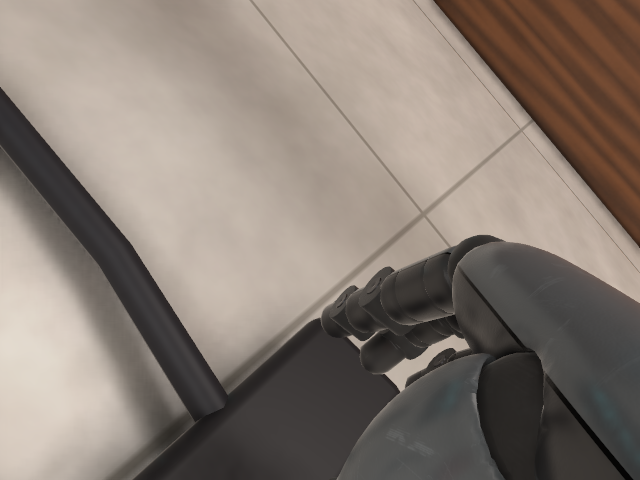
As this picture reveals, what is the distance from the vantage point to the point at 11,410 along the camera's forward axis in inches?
9.56

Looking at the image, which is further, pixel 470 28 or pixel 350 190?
pixel 470 28

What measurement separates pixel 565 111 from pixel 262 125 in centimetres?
76.0

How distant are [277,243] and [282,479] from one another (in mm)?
199

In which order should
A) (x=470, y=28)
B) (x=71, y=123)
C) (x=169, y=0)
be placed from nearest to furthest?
1. (x=71, y=123)
2. (x=169, y=0)
3. (x=470, y=28)

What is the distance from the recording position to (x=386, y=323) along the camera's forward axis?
173mm

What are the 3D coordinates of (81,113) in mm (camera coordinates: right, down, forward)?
(-168, -89, 360)

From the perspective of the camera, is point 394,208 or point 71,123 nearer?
point 71,123

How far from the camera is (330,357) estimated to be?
0.31 metres

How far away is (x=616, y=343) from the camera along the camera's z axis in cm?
7.3

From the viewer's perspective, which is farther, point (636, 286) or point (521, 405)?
point (636, 286)

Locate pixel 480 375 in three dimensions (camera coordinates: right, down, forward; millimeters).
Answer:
(28, 23, 88)

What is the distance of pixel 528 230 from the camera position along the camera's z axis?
732 mm

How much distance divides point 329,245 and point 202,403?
21.5 cm

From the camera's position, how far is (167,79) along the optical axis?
434 mm

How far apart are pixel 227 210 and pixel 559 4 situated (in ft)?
2.81

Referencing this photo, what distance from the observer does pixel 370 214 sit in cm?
51.1

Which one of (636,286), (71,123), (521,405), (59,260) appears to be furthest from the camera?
(636,286)

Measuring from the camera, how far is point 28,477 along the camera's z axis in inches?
9.18

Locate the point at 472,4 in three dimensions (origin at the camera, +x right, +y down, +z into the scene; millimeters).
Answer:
(304, -470, 1020)

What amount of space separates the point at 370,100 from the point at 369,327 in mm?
509

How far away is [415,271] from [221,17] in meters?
0.47

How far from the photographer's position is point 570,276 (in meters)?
0.10
